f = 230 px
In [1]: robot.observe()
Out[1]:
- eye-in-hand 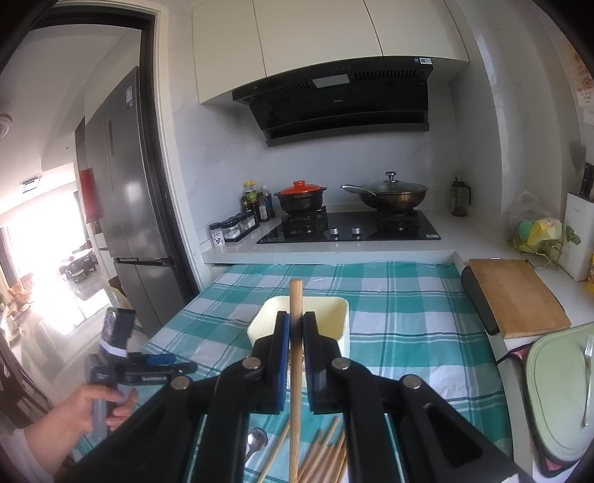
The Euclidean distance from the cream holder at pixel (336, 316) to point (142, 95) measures 1.17 m.
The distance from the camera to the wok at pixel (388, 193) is 0.83 m.
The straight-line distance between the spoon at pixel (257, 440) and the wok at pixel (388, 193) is 0.86 m.
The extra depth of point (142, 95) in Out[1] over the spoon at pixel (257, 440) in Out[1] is 0.46 m.
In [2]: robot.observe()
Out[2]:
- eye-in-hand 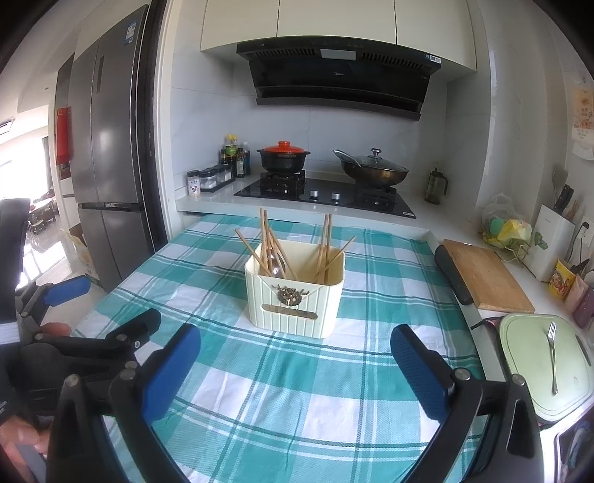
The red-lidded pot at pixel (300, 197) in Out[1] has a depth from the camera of 1.03 m.
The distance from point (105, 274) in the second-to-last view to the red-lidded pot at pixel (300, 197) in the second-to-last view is 2.75 m.
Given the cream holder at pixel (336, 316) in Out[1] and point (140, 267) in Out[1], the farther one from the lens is point (140, 267) in Out[1].
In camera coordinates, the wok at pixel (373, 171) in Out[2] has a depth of 0.87 m.
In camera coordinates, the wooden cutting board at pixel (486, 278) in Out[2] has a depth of 0.44 m.
